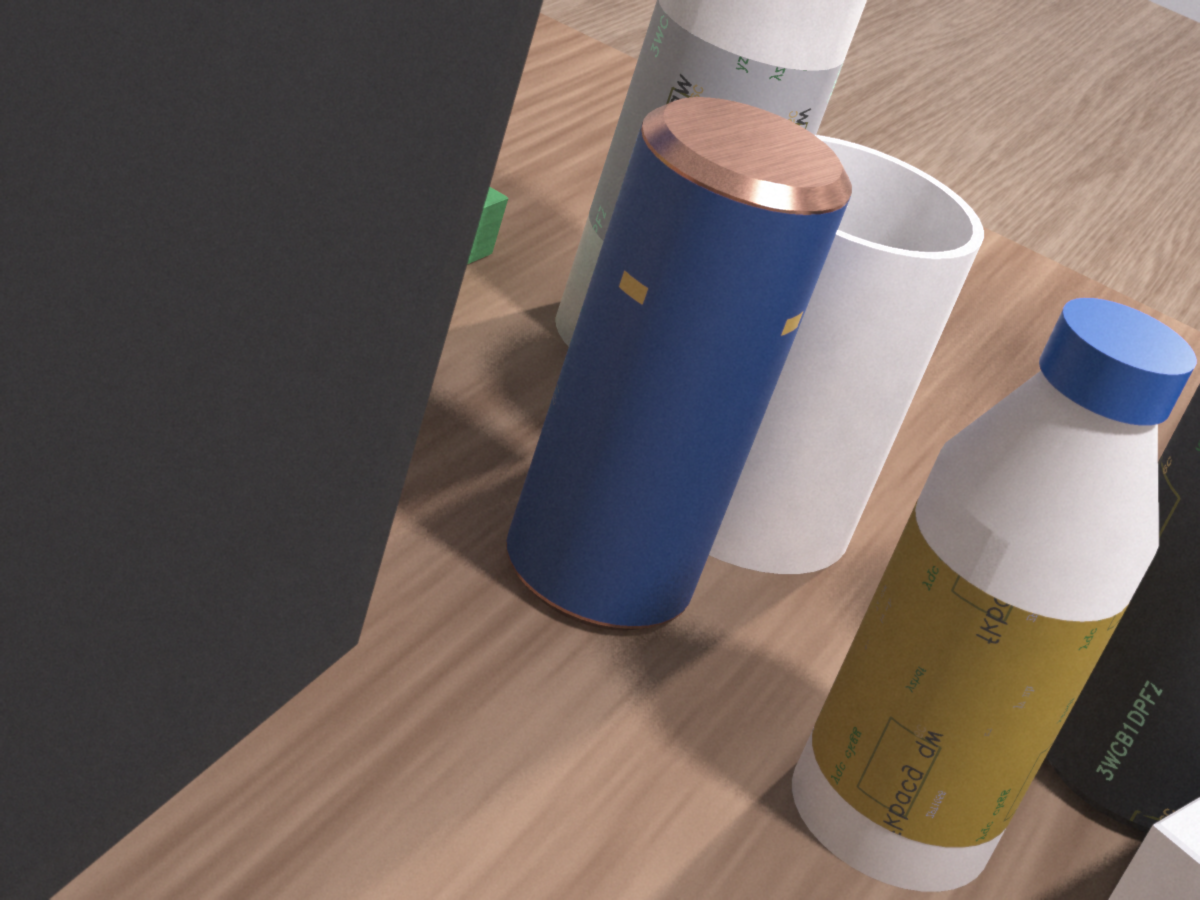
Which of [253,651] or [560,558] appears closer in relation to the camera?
[253,651]

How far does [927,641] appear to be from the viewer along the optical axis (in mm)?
440

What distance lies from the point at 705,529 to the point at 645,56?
16.7cm

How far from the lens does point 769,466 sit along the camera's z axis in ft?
1.79

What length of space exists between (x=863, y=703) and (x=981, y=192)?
3.03 meters

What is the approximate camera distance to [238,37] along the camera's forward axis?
0.703 ft

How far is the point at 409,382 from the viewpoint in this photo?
308mm

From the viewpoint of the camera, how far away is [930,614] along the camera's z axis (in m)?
0.44

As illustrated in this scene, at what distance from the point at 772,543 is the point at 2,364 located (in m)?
0.38

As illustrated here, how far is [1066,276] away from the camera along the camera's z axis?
0.82 metres

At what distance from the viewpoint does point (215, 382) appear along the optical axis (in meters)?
0.25

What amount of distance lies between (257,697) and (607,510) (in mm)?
191

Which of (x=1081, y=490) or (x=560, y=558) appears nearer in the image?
(x=1081, y=490)

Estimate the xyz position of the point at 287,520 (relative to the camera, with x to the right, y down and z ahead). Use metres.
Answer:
(-0.046, 0.010, 0.291)

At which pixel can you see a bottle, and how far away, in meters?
[995, 606], 0.428 meters

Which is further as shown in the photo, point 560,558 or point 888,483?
point 888,483

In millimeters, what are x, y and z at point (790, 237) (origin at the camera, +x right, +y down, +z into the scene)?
(44, -49, 458)

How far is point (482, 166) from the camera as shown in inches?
11.59
